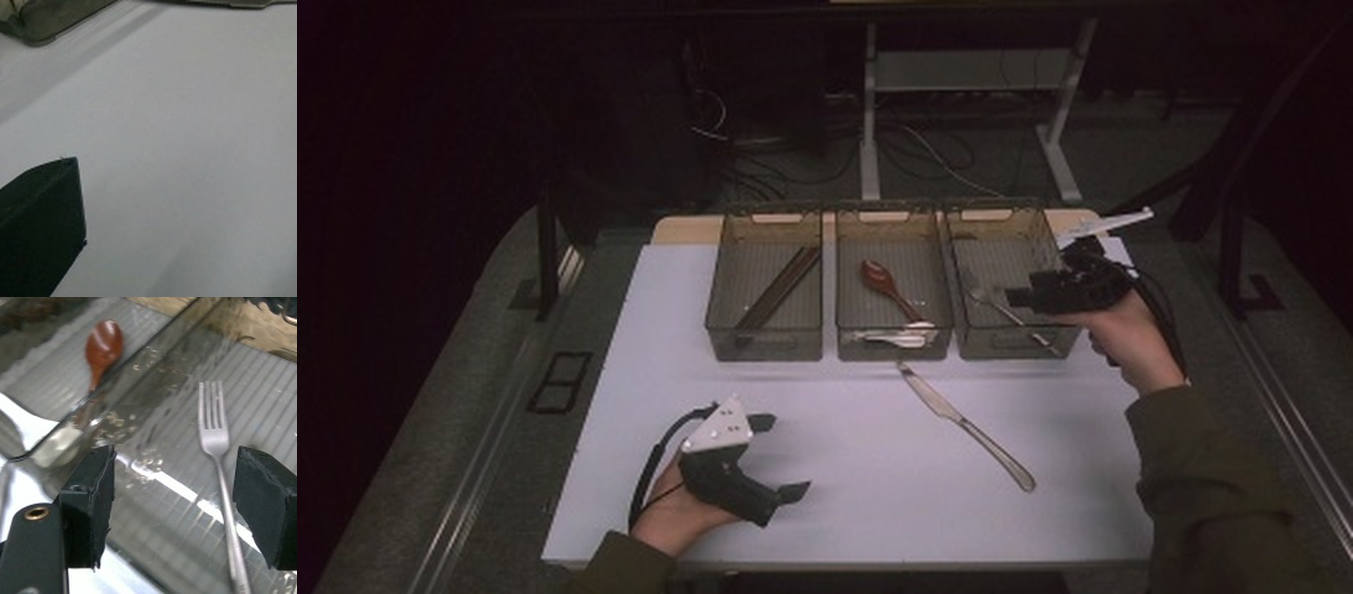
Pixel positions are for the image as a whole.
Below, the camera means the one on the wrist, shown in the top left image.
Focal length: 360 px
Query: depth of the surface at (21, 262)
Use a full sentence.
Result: The surface at (21, 262) sits 69 mm from the camera.
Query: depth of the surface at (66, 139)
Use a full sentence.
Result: The surface at (66, 139) sits 178 mm from the camera.
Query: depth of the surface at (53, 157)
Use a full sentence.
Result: The surface at (53, 157) sits 171 mm from the camera.
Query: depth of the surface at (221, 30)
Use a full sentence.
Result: The surface at (221, 30) sits 235 mm from the camera.
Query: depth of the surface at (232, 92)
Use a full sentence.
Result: The surface at (232, 92) sits 195 mm from the camera.
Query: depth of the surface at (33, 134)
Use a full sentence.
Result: The surface at (33, 134) sits 181 mm from the camera.
